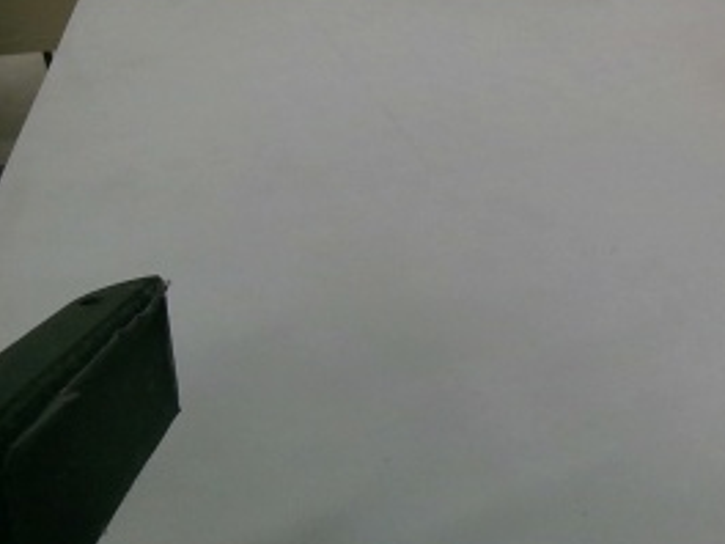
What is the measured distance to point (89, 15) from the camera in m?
0.33

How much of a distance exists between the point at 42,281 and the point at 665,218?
0.681 feet

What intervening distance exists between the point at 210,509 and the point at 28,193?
0.473 ft

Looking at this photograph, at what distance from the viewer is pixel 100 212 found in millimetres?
211

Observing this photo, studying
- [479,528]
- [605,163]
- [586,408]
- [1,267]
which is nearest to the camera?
[479,528]

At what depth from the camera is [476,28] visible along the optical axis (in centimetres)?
32.5

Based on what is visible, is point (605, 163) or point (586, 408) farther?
point (605, 163)

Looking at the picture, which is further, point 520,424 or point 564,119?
point 564,119

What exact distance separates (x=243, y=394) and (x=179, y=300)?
4.1 cm

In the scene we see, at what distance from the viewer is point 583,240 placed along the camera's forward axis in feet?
0.65

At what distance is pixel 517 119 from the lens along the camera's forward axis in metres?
0.26

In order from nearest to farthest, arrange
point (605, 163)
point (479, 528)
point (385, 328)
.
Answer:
point (479, 528)
point (385, 328)
point (605, 163)

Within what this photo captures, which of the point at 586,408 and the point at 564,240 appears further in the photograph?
the point at 564,240

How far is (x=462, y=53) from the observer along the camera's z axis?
30.4 cm

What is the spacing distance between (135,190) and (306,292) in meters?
0.08

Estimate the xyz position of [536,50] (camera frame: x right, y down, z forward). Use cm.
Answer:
(9.3, -11.7, 30.7)

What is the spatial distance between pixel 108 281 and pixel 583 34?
0.28 m

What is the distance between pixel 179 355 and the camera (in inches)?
6.56

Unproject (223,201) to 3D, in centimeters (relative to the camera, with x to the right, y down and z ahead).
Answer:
(-4.9, -2.5, 21.4)

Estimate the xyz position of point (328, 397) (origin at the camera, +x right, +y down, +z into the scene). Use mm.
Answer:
(-9, 32, 156)

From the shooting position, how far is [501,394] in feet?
0.51

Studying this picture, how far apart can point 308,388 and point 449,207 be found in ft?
0.29

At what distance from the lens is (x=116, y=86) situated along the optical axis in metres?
0.28
